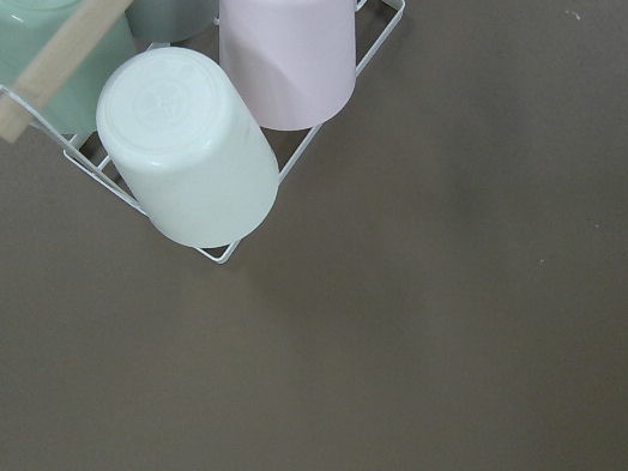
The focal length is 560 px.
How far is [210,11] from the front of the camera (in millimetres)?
303

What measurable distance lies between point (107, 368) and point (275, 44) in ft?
0.753

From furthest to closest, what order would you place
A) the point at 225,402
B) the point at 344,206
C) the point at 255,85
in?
the point at 344,206, the point at 225,402, the point at 255,85

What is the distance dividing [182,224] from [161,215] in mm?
11

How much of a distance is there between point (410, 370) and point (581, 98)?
22.7 centimetres

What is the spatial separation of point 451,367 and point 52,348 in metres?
0.254

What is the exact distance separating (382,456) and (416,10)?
0.308 m

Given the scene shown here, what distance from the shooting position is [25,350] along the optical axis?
1.156 feet

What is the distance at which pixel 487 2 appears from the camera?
40.7cm

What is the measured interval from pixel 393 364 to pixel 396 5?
0.252 metres

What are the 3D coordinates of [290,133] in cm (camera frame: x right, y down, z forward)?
(-1.6, -7.0, 38.4)

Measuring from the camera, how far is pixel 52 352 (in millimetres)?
353

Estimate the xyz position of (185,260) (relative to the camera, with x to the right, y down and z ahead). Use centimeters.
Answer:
(-8.5, 1.7, 36.6)

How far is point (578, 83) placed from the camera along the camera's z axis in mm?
397

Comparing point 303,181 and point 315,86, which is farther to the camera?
point 303,181

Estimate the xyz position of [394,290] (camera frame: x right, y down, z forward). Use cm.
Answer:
(5.3, 3.6, 36.6)

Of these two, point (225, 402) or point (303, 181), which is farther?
point (303, 181)

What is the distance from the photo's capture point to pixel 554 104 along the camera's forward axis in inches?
15.49

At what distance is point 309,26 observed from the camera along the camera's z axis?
0.238 metres

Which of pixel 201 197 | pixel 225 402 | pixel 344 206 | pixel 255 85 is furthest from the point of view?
pixel 344 206

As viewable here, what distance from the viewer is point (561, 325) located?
1.197ft

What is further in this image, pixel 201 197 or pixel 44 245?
pixel 44 245

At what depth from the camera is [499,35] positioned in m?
0.402
